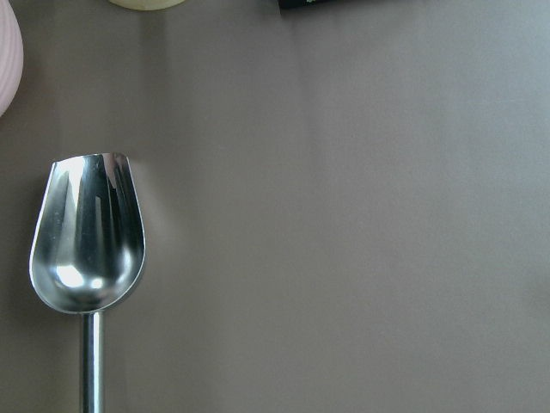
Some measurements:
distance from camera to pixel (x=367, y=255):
0.38 m
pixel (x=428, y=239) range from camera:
0.38 m
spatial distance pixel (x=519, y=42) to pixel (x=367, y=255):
0.26 m
